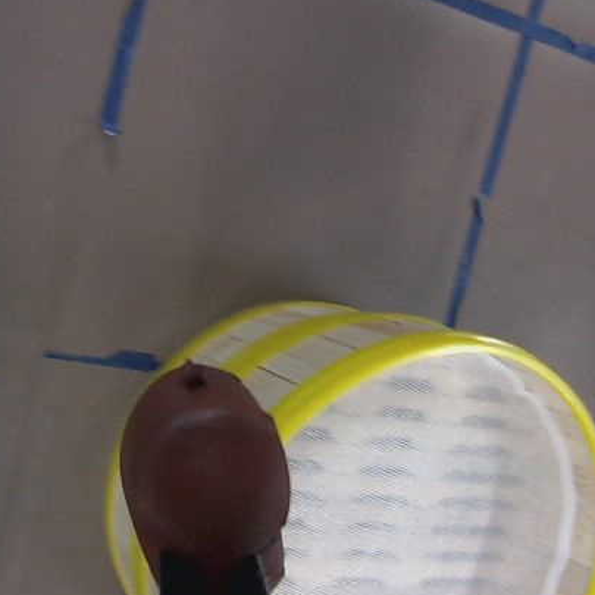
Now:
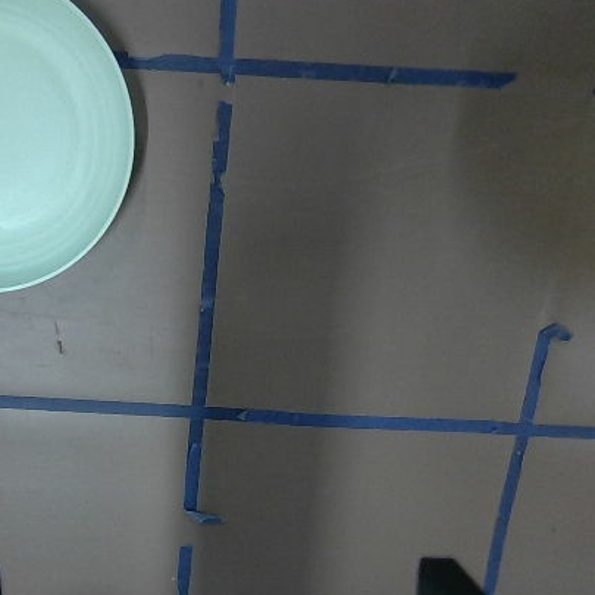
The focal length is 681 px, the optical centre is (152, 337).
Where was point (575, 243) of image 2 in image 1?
[31, 534]
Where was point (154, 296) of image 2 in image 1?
out of view
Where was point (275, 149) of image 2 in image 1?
out of view
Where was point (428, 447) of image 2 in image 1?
out of view
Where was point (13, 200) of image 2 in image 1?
out of view
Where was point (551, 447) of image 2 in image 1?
out of view
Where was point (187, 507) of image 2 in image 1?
out of view
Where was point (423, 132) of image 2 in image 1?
out of view
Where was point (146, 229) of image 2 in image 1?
out of view
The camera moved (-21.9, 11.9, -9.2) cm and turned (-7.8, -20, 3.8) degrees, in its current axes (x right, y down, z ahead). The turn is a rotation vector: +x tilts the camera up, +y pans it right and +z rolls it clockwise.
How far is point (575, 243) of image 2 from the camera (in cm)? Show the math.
Same point in image 1: (31, 534)
Lens distortion: small
Corrected for the turn = (31, 534) rotated by (7.8, 20, -3.8) degrees = (281, 436)
Disparity in x = 281 - 575 = -294 px
Pixels from centre = 281 - 152 = 129 px
Depth = (focal length * move right - pixels from centre * move ahead) / disparity = (681 * (-21.9) - 129 * (-9.2)) / (-294) = (-14913.9 - (-1186.8)) / (-294) = -13727.1 / (-294) = 46.7 cm
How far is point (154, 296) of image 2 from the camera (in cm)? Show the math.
Same point in image 1: out of view, so can't triangulate
Depth by eye ≈ 48.1 cm
